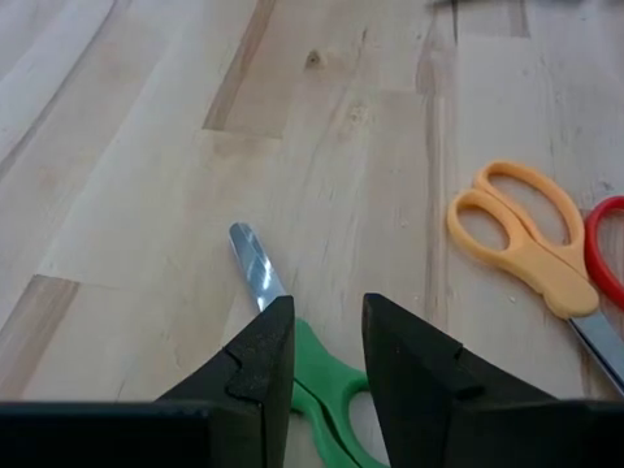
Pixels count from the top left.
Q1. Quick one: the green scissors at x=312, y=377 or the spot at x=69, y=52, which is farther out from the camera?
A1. The spot at x=69, y=52

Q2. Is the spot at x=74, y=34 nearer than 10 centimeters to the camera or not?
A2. No

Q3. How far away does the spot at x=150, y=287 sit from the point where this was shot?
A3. 17.3 centimeters

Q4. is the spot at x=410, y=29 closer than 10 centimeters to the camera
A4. No

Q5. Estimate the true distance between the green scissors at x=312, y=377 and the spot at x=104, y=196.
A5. 13.1 centimeters

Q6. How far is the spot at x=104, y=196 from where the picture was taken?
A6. 19.8 centimeters

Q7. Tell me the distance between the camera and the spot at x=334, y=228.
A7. 19.0 centimeters

